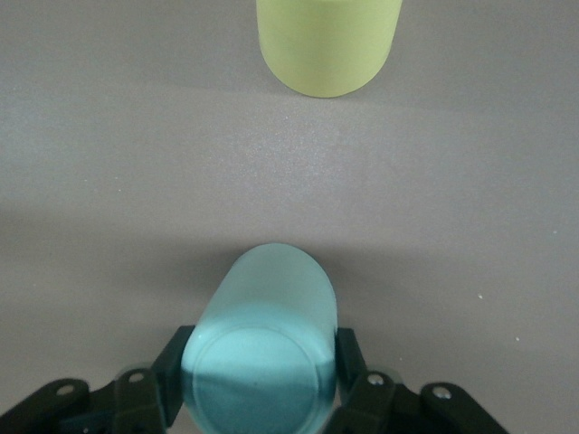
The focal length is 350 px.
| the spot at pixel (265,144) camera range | 202 millimeters. |
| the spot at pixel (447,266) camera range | 198 millimeters. |
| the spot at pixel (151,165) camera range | 206 millimeters. |
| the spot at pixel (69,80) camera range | 207 millimeters. |
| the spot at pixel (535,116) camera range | 194 millimeters. |
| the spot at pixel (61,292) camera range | 210 millimeters. |
